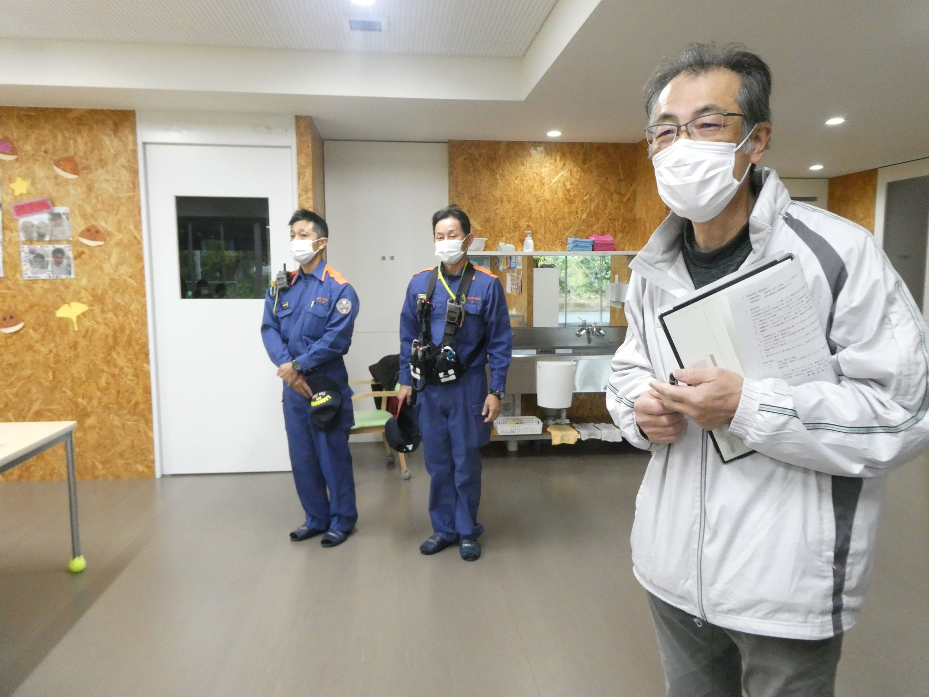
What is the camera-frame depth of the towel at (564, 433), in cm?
536.7
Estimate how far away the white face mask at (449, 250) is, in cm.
308.5
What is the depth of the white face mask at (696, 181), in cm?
105.0
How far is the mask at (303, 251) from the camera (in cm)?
326.0
